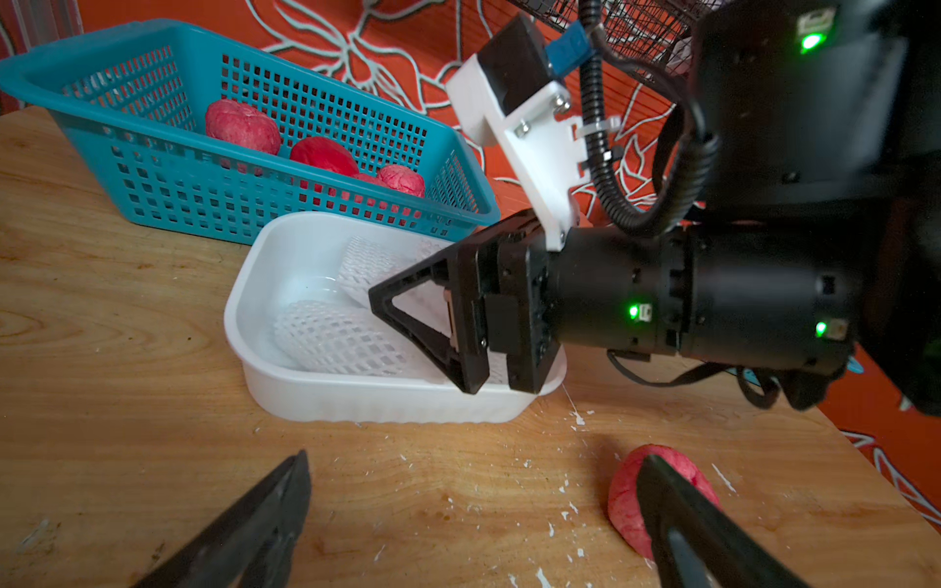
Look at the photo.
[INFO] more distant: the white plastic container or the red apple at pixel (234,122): The red apple
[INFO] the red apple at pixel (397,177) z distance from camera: 39 centimetres
